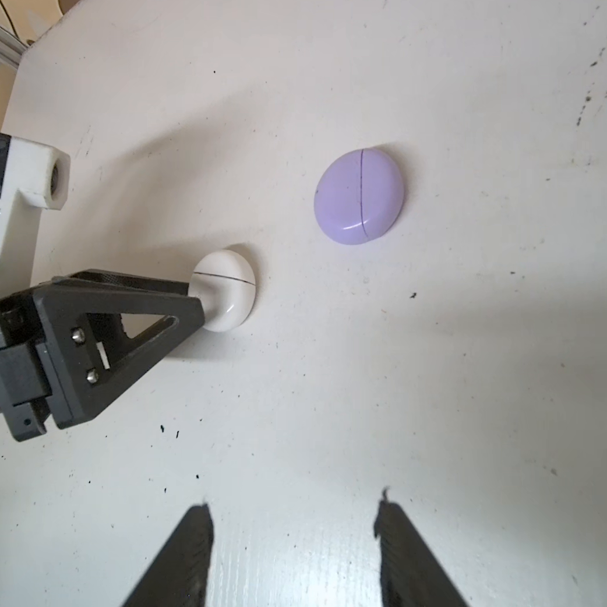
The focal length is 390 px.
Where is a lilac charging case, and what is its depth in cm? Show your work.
Pixel: (357, 200)
Opposite edges: (314, 211), (402, 182)
Apparent size = √((402 - 314)² + (211 - 182)²) = 93 px
Real size ≈ 4.8 cm
Distance from the camera = focal length × real size / apparent size = 390 × 4.8 / 93 = 20.1 cm
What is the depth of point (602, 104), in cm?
16.8
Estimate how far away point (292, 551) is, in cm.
20.0
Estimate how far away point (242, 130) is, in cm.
30.0
